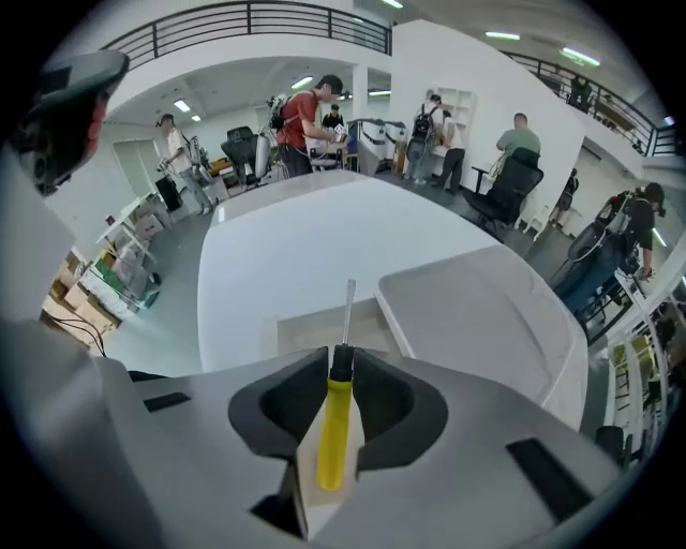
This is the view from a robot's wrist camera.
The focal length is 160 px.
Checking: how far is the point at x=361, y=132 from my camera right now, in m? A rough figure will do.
2.5
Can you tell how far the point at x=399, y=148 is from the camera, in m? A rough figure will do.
2.8
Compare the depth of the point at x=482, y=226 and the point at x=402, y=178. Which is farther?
point at x=402, y=178
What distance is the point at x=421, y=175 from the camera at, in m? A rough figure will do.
2.5
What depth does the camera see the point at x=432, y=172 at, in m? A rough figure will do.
2.7
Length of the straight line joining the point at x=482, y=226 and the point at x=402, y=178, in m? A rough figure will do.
1.7
